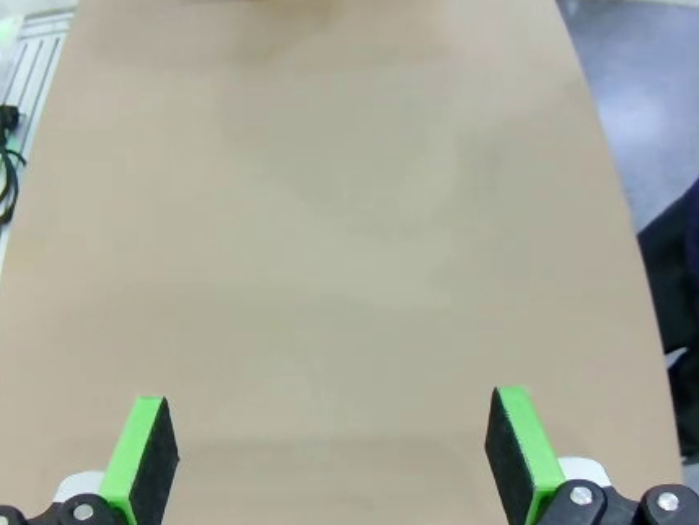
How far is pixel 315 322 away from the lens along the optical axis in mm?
478

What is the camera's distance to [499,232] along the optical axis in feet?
1.677

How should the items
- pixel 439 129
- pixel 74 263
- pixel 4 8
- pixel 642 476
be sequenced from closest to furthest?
pixel 642 476 → pixel 74 263 → pixel 439 129 → pixel 4 8

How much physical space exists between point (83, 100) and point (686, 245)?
733 millimetres

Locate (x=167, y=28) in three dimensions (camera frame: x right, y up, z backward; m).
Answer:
(-0.211, 0.271, -0.631)

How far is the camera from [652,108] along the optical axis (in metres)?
1.722

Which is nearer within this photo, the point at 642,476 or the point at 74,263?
the point at 642,476

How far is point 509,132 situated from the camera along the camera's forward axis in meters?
0.558

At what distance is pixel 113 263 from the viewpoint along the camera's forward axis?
50.2 centimetres

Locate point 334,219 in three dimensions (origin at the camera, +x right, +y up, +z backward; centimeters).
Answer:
(-1.3, 3.8, -51.8)

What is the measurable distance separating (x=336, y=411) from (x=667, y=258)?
544 millimetres

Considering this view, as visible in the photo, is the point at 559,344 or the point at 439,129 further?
the point at 439,129

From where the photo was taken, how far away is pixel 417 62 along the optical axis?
59.9 centimetres

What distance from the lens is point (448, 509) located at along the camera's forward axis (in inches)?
16.24

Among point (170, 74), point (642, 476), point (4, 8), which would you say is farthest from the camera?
point (4, 8)

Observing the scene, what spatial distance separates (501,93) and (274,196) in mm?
256

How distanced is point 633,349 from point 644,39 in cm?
184.4

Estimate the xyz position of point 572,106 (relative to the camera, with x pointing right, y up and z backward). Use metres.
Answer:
(0.233, 0.159, -0.573)

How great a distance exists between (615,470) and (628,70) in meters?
1.750

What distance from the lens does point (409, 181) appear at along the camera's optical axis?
1.753ft

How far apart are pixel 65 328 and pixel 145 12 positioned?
40.1 cm

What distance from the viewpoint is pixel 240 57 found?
60.7cm
